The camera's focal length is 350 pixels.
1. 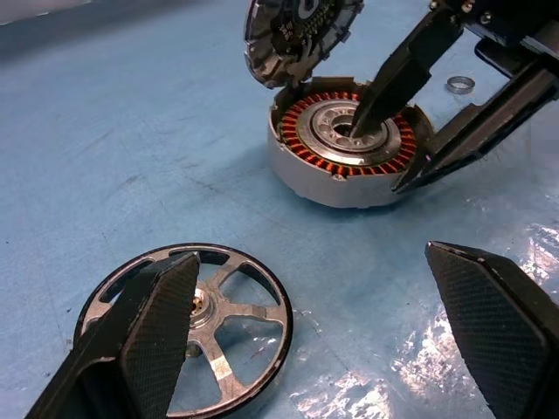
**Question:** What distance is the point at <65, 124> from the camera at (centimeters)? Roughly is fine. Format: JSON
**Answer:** {"result_cm": 28}

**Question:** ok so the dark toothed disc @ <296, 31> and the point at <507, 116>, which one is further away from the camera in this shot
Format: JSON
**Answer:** {"result": "dark toothed disc @ <296, 31>"}

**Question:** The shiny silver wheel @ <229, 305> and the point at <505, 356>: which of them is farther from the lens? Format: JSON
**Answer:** {"result": "shiny silver wheel @ <229, 305>"}

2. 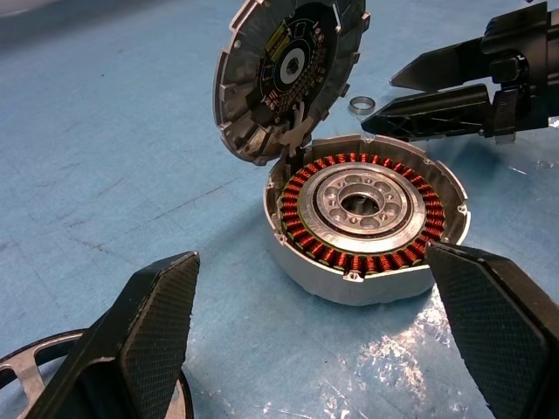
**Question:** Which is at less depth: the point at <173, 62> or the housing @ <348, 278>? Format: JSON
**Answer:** {"result": "housing @ <348, 278>"}

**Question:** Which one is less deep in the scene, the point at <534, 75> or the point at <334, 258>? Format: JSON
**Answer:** {"result": "point at <334, 258>"}

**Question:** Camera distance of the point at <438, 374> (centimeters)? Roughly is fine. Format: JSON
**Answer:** {"result_cm": 13}

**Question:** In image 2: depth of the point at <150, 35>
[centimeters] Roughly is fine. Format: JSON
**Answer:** {"result_cm": 38}

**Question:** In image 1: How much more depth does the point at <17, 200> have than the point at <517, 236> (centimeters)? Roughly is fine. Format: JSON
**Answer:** {"result_cm": 3}

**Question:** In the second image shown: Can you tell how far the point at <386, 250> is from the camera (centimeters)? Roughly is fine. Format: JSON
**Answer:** {"result_cm": 14}

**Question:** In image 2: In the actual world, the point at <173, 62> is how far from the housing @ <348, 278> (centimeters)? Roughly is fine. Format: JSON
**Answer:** {"result_cm": 29}

